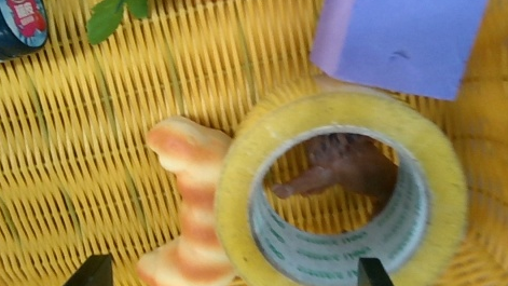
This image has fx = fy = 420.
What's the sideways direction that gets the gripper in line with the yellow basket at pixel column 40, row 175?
left
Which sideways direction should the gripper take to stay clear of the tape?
left
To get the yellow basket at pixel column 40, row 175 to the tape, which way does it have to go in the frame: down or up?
down
